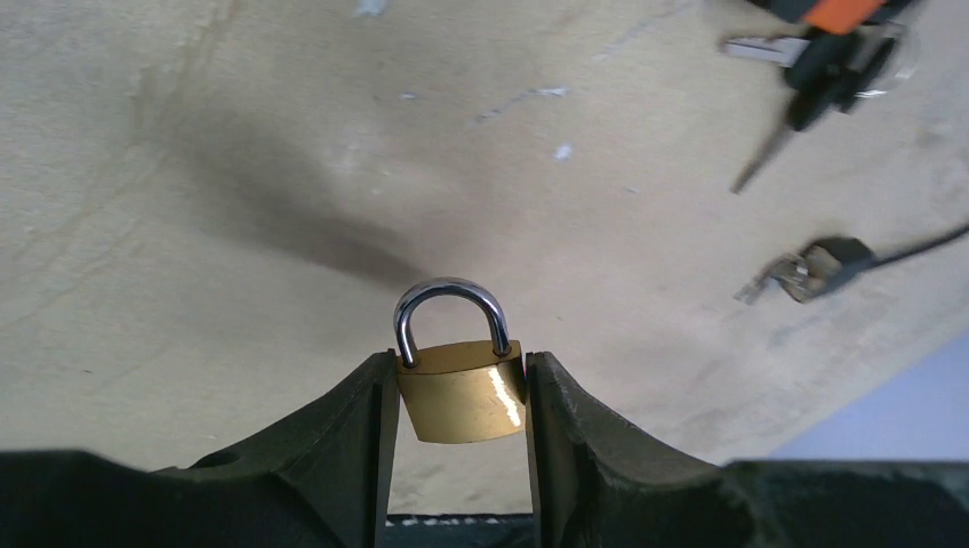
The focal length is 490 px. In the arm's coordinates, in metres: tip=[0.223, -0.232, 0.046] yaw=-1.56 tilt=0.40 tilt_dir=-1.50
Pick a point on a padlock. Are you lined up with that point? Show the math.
Padlock: at (462, 377)
Where the gripper would land: (466, 361)
Offset right in the image ≈ -0.004 m
Offset up in the image ≈ 0.002 m
Image right, in the arm's axes = (cos(yaw), sin(yaw)) = (cos(-1.56), sin(-1.56)) = (0.011, -1.000)
Image up, in the arm's axes = (-sin(yaw), cos(yaw)) = (1.000, 0.011)
Move = offset right × image right + offset up × image up = -0.004 × (0.011, -1.000) + 0.002 × (1.000, 0.011) = (0.002, 0.004) m
Goal = tip + move = (0.223, -0.232) + (0.002, 0.004) = (0.225, -0.228) m
Distance to move = √(0.002² + 0.004²) = 0.004 m
Lined up (within 0.02 m)? 0.004 < 0.02, so yes
